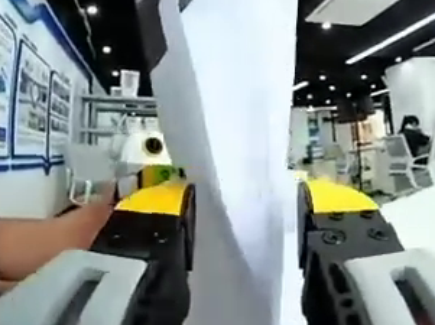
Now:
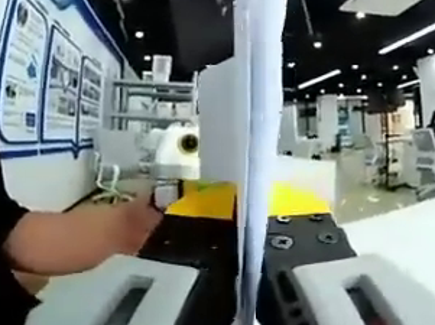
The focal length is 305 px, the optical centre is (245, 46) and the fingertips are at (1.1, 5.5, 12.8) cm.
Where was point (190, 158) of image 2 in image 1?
[155, 159]
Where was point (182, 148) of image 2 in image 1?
[147, 150]
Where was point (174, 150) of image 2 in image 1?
[139, 152]
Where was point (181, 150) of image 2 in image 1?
[146, 152]
